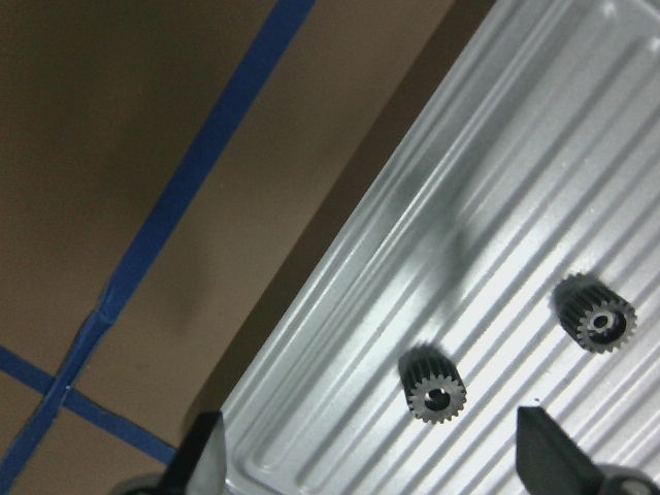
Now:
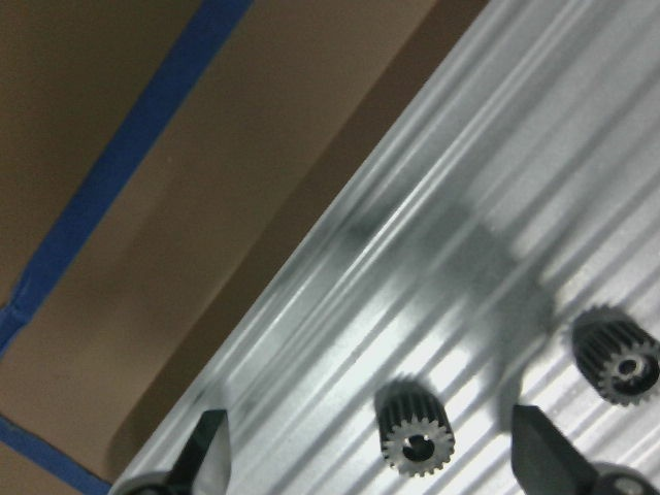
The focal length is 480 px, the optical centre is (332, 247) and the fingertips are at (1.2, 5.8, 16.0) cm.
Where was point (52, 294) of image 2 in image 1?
[131, 300]
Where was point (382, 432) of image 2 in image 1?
[406, 389]
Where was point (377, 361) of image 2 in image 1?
[398, 333]
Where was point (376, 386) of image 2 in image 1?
[399, 354]
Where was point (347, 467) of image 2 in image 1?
[380, 423]
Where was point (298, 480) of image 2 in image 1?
[341, 436]
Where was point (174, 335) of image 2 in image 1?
[232, 327]
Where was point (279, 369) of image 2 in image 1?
[319, 346]
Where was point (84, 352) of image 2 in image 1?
[160, 344]
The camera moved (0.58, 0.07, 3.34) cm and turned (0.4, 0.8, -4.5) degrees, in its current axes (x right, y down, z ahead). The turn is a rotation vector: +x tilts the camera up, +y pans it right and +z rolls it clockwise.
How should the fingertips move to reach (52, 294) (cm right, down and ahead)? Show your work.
Match in image 1: (131, 300)
Lens distortion: small
Corrected for the turn = (131, 300) rotated by (-0.4, -0.8, 4.5) degrees = (119, 287)
Shift in x = 119 − 52 = 67 px
Pixels from centre = 119 − 332 = -213 px
Depth = (focal length × move right − pixels from centre × move ahead) / shift = (480 × 0.58 − (-213) × 3.34) / 67 = (278.4 − (-711.42)) / 67 = 989.82 / 67 = 14.8 cm
Right of the camera = (x − centre x) × depth / focal length = (52 − 332) × 14.8 / 480 = -8.6 cm
Down from the camera = (y − centre y) × depth / focal length = (294 − 247) × 14.8 / 480 = 1.4 cm
From the fingertips = (right, down, depth) − fingertips = (-8.6, 1.4, 14.8) − (1.2, 5.8, 16.0) = (-9.8, -4.4, -1.2) cm
Between the fingers? no
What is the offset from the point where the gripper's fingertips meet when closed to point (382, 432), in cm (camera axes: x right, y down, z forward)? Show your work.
Match in image 1: (406, 389)
Lens distortion: small
Corrected for the turn = (406, 389) rotated by (-0.4, -0.8, 4.5) degrees = (388, 397)
Shift in y = 397 − 432 = -35 px
Pixels from centre = 397 − 247 = 150 px
Depth = (focal length × move down − pixels from centre × move ahead) / shift = (480 × 0.07 − 150 × 3.34) / (-35) = (33.6 − 501) / (-35) = -467.4 / (-35) = 13.4 cm
Right of the camera = (x − centre x) × depth / focal length = (382 − 332) × 13.4 / 480 = 1.4 cm
Down from the camera = (y − centre y) × depth / focal length = (432 − 247) × 13.4 / 480 = 5.2 cm
From the fingertips = (right, down, depth) − fingertips = (1.4, 5.2, 13.4) − (1.2, 5.8, 16.0) = (0.2, -0.6, -2.6) cm
Between the fingers? maybe
